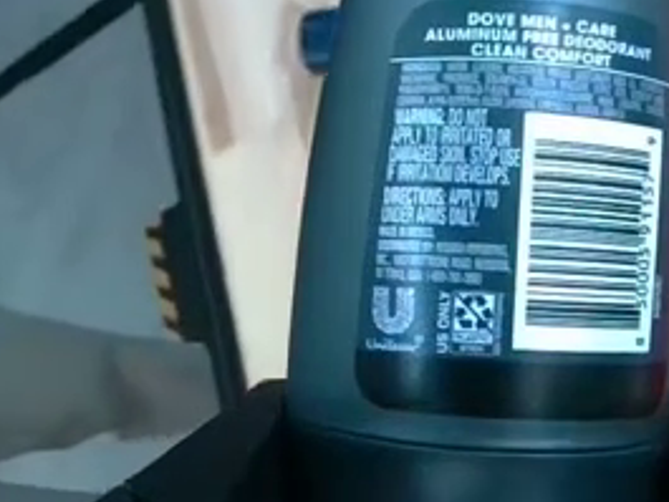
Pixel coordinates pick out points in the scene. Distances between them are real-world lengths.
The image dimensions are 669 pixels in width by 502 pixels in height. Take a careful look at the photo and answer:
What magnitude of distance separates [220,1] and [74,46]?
1.56 metres

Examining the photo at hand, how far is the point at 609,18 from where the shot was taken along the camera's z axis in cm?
8.0

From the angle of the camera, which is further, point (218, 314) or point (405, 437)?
point (218, 314)

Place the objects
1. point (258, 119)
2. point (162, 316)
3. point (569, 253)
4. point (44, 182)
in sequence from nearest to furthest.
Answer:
point (569, 253) < point (258, 119) < point (162, 316) < point (44, 182)

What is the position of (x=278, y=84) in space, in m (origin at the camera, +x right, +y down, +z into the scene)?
(-0.026, -0.081, 0.408)

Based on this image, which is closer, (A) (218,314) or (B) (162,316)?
(A) (218,314)

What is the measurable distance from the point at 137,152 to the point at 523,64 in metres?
1.71

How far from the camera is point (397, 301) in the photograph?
0.264 ft

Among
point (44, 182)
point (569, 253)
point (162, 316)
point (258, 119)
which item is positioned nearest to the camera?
point (569, 253)

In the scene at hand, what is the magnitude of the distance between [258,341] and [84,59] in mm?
1611

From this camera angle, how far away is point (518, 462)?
78 mm

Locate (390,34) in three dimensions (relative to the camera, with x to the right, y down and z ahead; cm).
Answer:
(0.6, -2.2, 8.5)

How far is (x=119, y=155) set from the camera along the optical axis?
1761 mm

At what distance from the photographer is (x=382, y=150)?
0.273 feet

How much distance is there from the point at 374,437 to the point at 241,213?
0.34m

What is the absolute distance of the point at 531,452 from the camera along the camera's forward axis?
7.8cm

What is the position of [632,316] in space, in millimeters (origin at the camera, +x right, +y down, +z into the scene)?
(30, 7, 80)

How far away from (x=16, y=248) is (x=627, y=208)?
6.558 feet

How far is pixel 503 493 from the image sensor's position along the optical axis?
78 millimetres

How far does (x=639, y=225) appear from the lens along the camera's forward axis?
3.15 inches

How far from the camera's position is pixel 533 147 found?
0.257 feet

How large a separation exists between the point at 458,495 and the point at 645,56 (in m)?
0.05

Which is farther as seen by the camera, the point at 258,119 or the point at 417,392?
the point at 258,119
